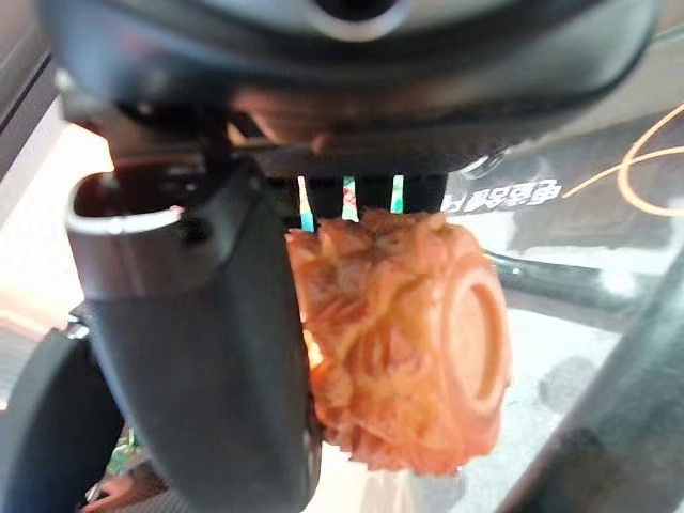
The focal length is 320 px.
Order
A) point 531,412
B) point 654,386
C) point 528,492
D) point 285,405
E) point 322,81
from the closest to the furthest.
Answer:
point 322,81 < point 285,405 < point 654,386 < point 528,492 < point 531,412

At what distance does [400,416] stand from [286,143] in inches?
2.68

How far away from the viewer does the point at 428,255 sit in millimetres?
87

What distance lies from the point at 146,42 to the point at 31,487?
151 millimetres

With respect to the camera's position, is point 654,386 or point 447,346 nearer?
point 447,346

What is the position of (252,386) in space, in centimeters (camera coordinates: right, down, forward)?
(-1.6, 2.3, 6.1)

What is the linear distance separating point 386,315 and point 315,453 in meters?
0.04

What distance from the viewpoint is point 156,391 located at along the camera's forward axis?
0.188ft

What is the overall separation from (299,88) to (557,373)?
260 mm

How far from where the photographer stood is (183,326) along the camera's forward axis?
0.05 m

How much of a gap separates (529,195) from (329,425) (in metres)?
0.35

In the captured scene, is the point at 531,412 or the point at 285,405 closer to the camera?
the point at 285,405

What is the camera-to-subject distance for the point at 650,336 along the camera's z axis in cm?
19.0

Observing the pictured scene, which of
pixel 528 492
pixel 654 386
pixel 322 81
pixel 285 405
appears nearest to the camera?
pixel 322 81

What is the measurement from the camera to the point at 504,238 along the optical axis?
340mm

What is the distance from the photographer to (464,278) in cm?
8.8

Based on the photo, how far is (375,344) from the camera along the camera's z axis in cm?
8.0

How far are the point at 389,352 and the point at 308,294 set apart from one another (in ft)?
0.09

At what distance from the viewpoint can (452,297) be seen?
0.08m

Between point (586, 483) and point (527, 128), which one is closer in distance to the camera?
point (527, 128)

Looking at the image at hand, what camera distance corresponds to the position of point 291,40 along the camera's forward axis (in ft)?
0.14

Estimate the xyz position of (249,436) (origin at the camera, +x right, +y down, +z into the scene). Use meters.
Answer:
(-0.018, 0.035, 0.065)

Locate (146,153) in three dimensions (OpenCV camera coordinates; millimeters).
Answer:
(-31, -18, 53)
